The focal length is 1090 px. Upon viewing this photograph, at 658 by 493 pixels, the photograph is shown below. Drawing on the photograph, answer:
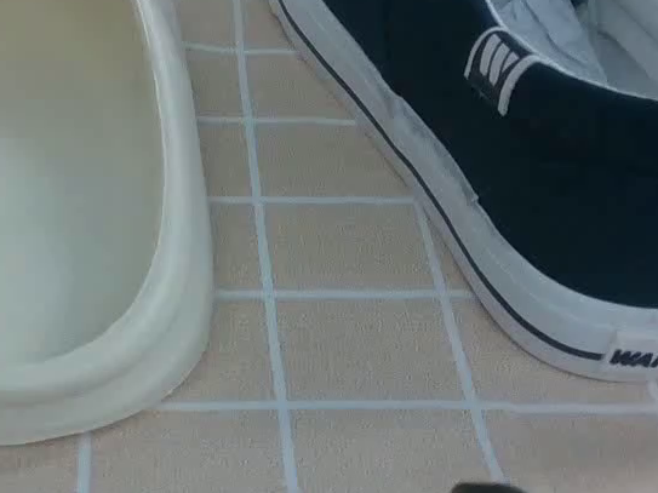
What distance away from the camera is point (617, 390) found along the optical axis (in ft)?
0.949

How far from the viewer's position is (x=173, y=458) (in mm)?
251

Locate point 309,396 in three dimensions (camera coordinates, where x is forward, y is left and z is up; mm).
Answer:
(271, 5, -37)

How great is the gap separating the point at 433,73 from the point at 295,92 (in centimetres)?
7.4

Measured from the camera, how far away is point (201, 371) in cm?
27.2

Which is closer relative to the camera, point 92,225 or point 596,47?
point 92,225

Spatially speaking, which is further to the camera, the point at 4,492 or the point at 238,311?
the point at 238,311

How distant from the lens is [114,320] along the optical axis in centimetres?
25.3

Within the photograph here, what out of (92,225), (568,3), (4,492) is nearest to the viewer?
(4,492)

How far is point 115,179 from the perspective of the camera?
28.8cm

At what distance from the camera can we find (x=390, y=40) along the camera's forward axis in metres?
0.321

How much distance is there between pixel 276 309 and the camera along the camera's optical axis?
0.957 ft

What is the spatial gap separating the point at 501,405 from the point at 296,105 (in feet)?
0.425

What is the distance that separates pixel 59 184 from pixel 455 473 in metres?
0.126

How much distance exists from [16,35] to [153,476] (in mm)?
150

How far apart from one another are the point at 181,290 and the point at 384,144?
4.29 inches

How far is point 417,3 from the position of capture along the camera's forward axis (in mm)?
306

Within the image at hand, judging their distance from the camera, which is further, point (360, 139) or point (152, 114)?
point (360, 139)

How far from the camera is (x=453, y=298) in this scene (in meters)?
0.305

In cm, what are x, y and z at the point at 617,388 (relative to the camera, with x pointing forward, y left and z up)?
(29.0, -7.3, -3.6)

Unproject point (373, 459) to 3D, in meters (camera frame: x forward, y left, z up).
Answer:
(0.260, -0.011, -0.050)

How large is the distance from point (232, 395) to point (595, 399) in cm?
9.2

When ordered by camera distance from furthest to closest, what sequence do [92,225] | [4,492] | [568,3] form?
[568,3] → [92,225] → [4,492]
